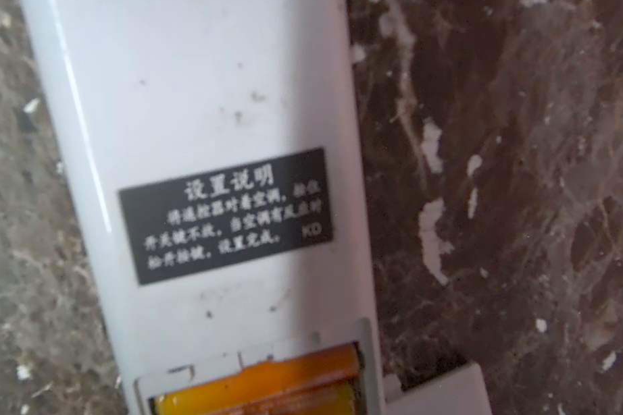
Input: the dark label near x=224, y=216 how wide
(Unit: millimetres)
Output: About 16 mm.
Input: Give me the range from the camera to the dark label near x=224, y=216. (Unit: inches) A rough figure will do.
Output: Somewhere near 3 in.
